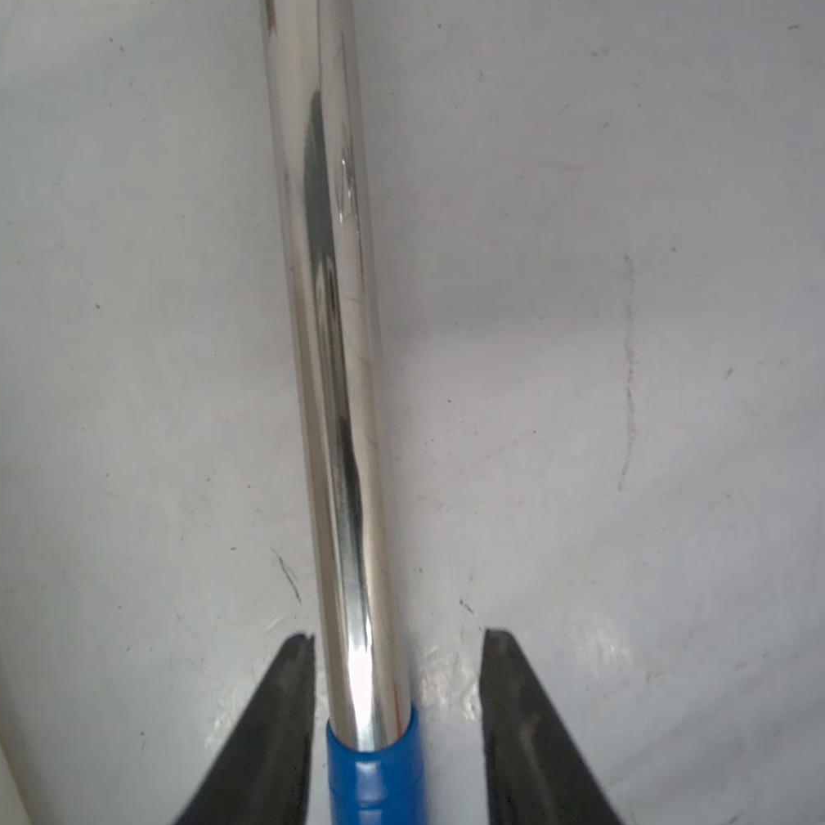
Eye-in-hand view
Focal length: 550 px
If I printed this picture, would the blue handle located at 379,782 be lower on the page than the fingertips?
Yes.

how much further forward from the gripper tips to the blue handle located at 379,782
0.7 in.

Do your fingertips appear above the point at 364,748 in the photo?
Yes.

